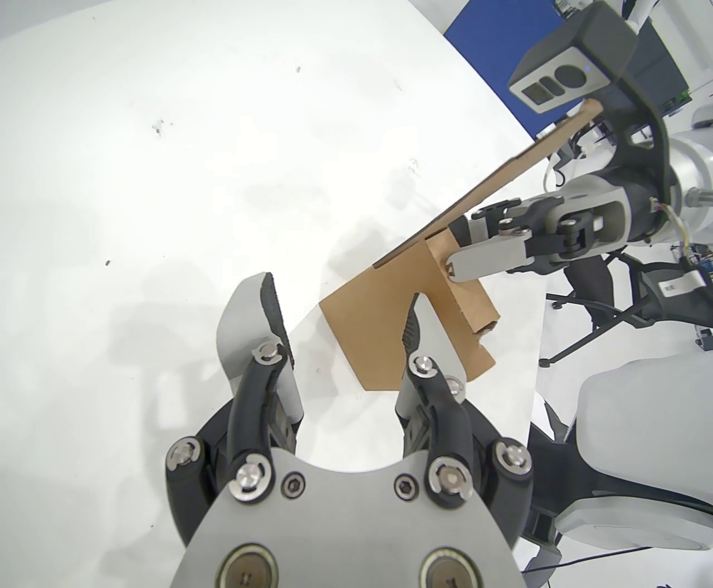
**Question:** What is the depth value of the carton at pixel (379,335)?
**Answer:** 17.9 cm.

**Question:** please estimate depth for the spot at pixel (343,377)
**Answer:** 20.7 cm.

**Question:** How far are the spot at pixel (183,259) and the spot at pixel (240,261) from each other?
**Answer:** 3.6 cm.

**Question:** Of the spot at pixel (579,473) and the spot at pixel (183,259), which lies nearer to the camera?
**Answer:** The spot at pixel (183,259).

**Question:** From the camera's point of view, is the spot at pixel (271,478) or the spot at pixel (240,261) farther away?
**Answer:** The spot at pixel (240,261).

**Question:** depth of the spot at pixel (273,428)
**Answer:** 7.5 cm.

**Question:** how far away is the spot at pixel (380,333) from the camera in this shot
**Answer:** 17.7 cm.

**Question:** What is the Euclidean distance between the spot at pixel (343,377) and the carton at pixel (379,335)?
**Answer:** 5.2 cm.

